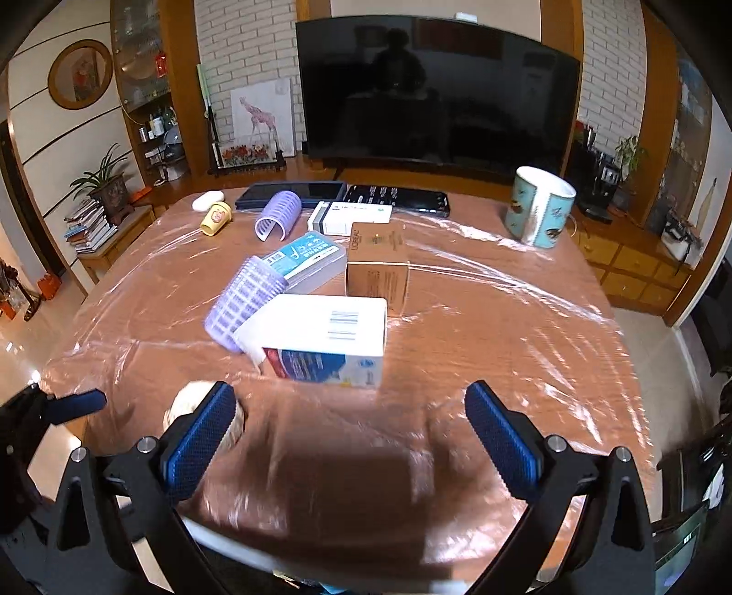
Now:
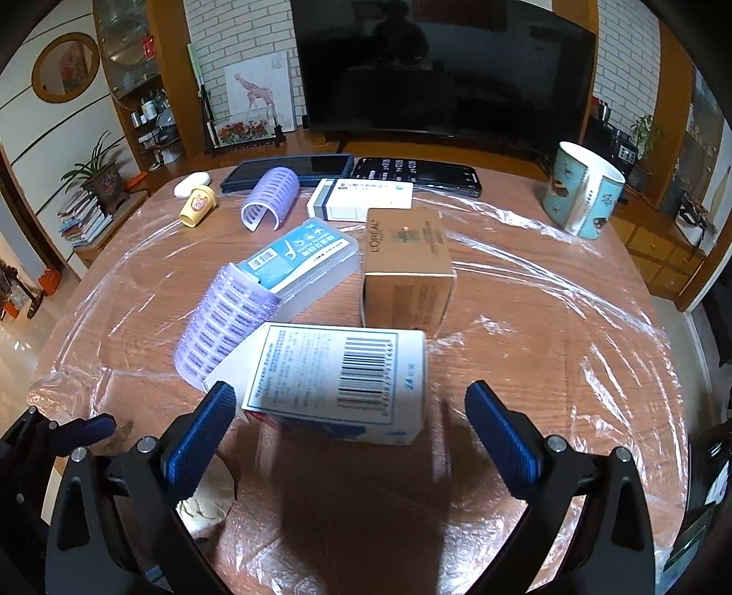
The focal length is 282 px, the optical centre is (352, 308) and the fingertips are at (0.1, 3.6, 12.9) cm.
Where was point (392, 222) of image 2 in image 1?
[368, 231]
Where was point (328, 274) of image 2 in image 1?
[322, 270]
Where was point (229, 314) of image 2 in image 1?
[252, 289]
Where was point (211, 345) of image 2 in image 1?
[237, 311]
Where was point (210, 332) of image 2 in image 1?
[237, 302]
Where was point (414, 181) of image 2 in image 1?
[394, 205]
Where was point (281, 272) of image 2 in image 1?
[288, 267]
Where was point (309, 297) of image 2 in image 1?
[309, 286]
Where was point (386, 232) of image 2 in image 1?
[363, 237]
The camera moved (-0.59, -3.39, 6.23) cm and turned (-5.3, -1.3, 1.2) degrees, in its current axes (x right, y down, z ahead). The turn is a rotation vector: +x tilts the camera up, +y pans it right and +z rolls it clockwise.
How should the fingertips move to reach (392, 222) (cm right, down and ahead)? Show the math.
Match in image 1: (368, 231)
Lens distortion: small
Without the rotation = (368, 231) rotated by (5.3, 1.3, -1.2) degrees = (373, 202)
Parallax in y = 202 - 222 = -20 px
Pixels from centre = 202 - 308 = -106 px
Depth = (focal length · move down - pixels from centre · move ahead) / parallax = (282 · (-3.39) - (-106) · 6.23) / (-20) = (-955.98 - (-660.38)) / (-20) = -295.6 / (-20) = 14.8 cm
Right of the camera ≈ 2.2 cm
Down from the camera ≈ -4.7 cm
From the fingertips = (right, down, depth) - fingertips = (2.2, -4.7, 14.8) - (0.1, 3.6, 12.9) = (2.1, -8.3, 1.9) cm
Is that point where the fingertips would close? no
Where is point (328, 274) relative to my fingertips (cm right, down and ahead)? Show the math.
Match in image 1: (322, 270)
Lens distortion: small
Without the rotation = (322, 270) rotated by (5.3, 1.3, -1.2) degrees = (327, 244)
Parallax in y = 244 - 274 = -30 px
Pixels from centre = 244 - 308 = -64 px
Depth = (focal length · move down - pixels from centre · move ahead) / parallax = (282 · (-3.39) - (-64) · 6.23) / (-30) = (-955.98 - (-398.72)) / (-30) = -557.26 / (-30) = 18.6 cm
Right of the camera = (x - centre x) · depth / focal length = (328 - 352) · 18.6 / 282 = -1.6 cm
Down from the camera = (y - centre y) · depth / focal length = (274 - 308) · 18.6 / 282 = -2.2 cm
From the fingertips = (right, down, depth) - fingertips = (-1.6, -2.2, 18.6) - (0.1, 3.6, 12.9) = (-1.7, -5.8, 5.7) cm
Is that point where the fingertips would close? no
